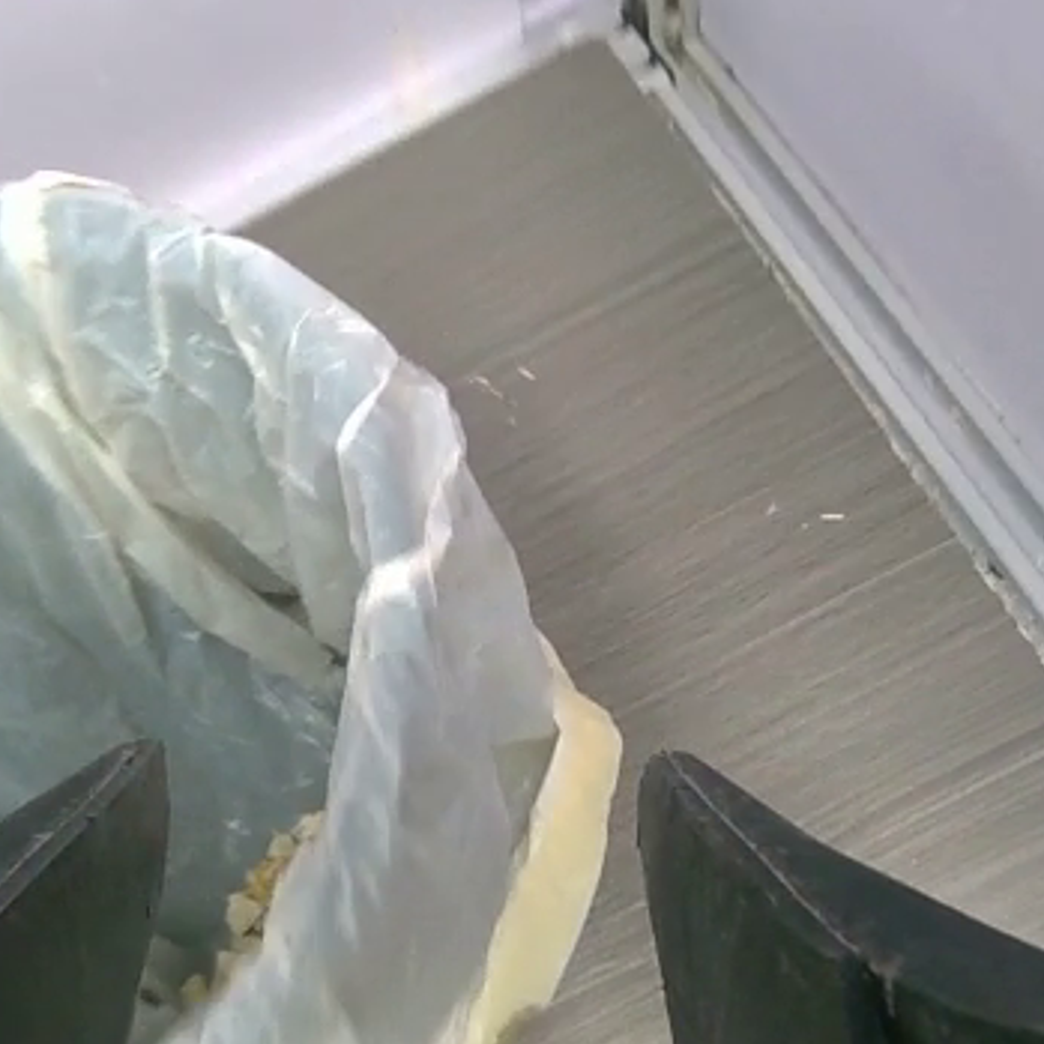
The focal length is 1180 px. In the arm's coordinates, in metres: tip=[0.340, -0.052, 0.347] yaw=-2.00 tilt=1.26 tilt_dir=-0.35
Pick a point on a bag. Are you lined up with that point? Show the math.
Bag: at (10, 483)
Spot straight below the gripper: (625, 989)
Offset right in the image: about -0.157 m
Offset up in the image: about 0.133 m
Image right, in the arm's axes = (cos(yaw), sin(yaw)) = (cos(-2.00), sin(-2.00)) = (-0.416, -0.909)
Image up, in the arm's axes = (-sin(yaw), cos(yaw)) = (0.909, -0.416)
Move = offset right * image right + offset up * image up = -0.157 * (-0.416, -0.909) + 0.133 * (0.909, -0.416) = (0.186, 0.087) m
Goal = tip + move = (0.340, -0.052) + (0.186, 0.087) = (0.526, 0.035) m
Distance to move = sqrt(0.186^2 + 0.087^2) = 0.205 m
Lined up (within 0.02 m)? 0.205 >= 0.02, so no
